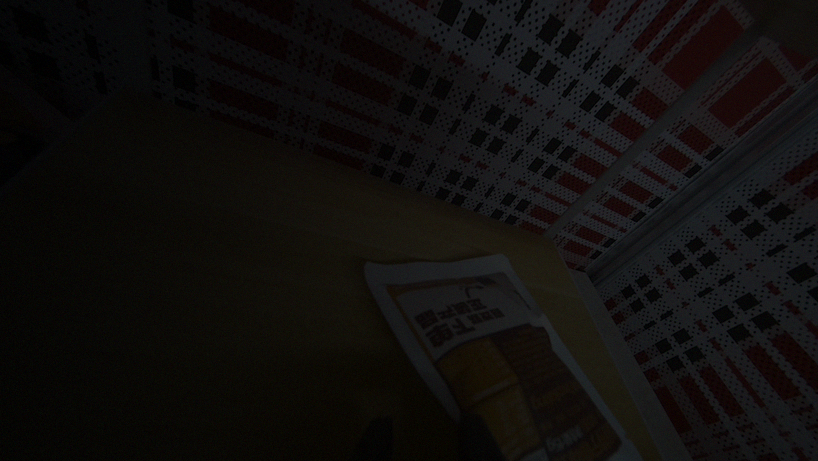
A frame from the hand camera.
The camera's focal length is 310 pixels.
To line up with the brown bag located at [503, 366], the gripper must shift right.
